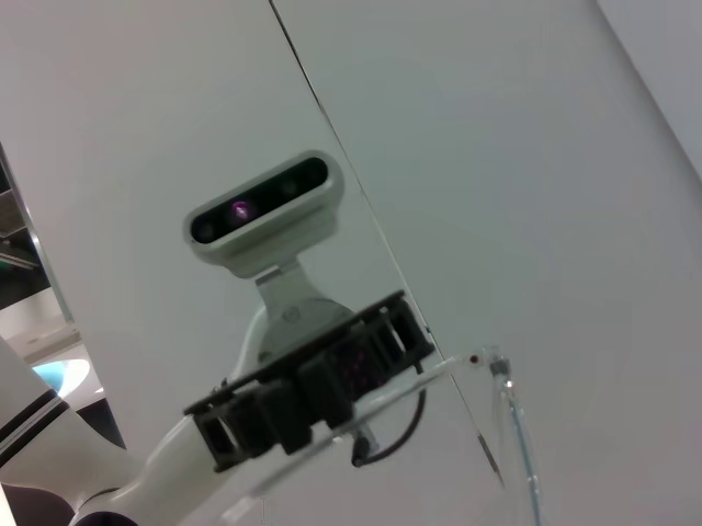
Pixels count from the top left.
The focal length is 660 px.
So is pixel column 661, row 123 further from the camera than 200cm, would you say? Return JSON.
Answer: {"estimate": false}
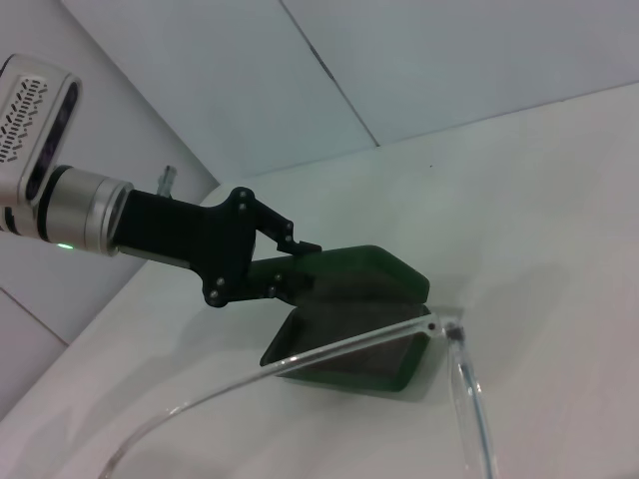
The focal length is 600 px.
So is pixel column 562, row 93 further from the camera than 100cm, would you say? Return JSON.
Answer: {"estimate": false}
